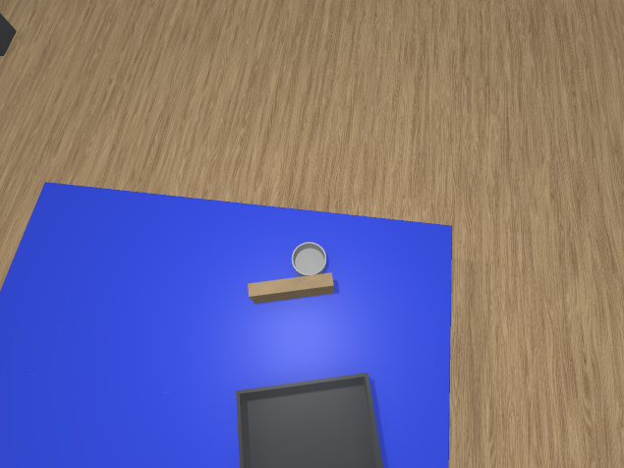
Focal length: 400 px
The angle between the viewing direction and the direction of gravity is 21 degrees.
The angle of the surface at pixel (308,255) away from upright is 89 degrees.
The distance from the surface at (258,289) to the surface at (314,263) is 5.9 in.
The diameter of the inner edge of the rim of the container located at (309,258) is 2.7 in.
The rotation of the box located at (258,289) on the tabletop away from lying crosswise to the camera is 7 degrees.
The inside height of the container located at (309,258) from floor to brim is 1.1 in.
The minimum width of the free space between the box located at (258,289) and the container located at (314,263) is 0.4 in.
